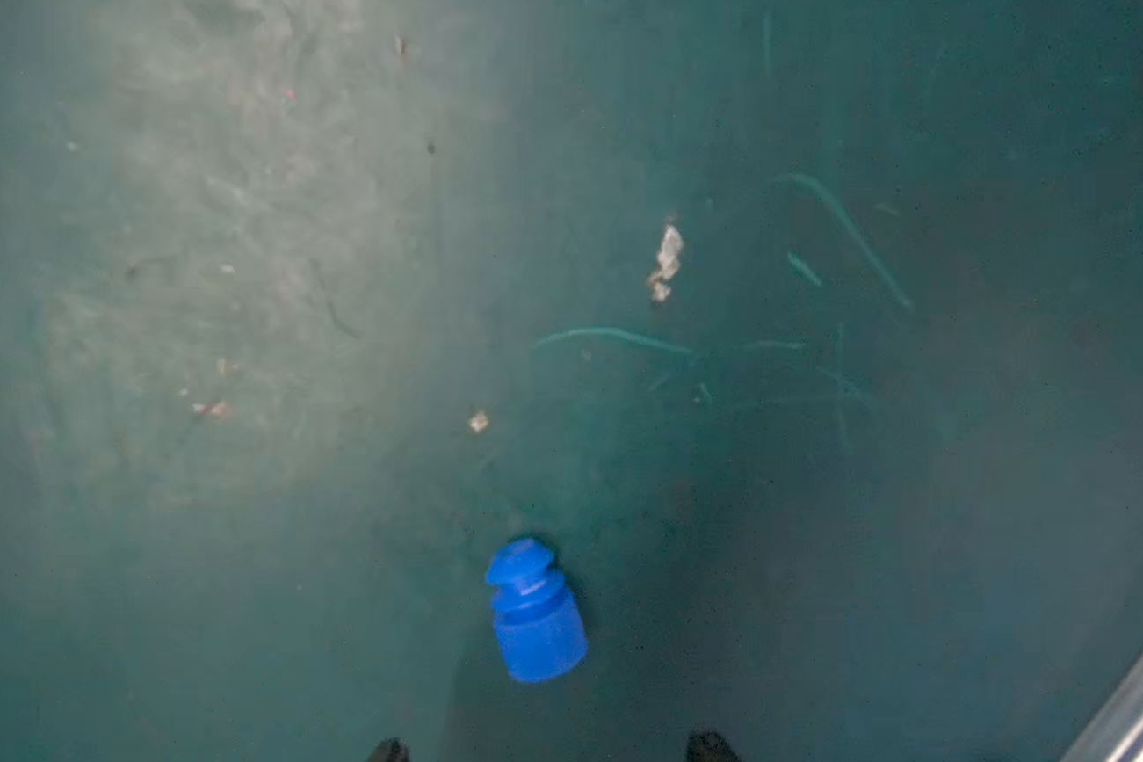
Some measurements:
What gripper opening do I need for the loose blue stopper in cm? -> 1.6 cm
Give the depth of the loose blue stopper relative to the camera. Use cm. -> 10.8 cm
